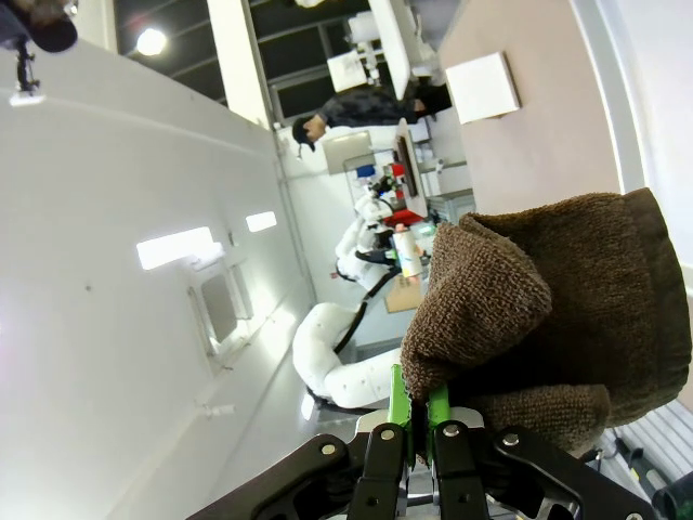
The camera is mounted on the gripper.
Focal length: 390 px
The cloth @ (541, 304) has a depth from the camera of 10.9 cm.
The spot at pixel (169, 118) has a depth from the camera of 301.4 cm.
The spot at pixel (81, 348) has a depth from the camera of 163.8 cm.
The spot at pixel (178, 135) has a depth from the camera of 312.2 cm.
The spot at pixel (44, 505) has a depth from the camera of 108.1 cm.
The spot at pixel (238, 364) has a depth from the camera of 333.4 cm.
